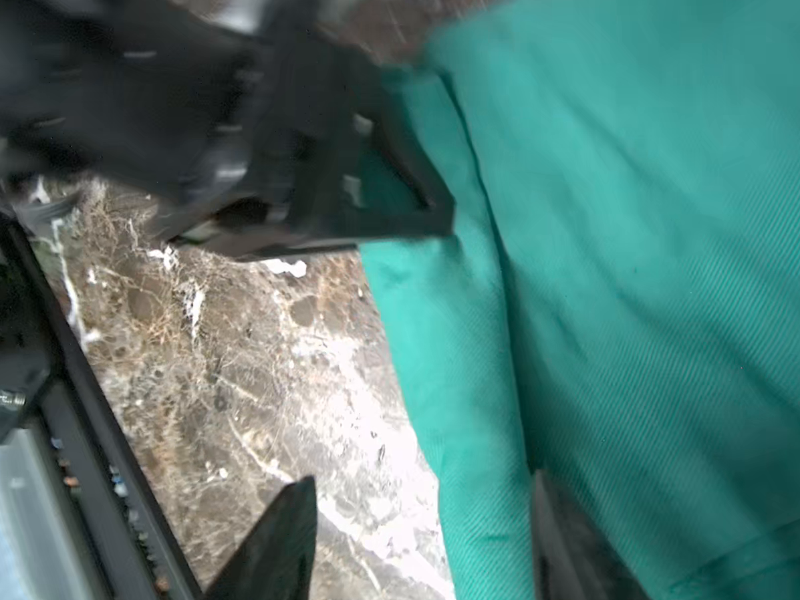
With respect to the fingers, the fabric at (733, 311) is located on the right.
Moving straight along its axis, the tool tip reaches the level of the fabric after 7 centimeters.
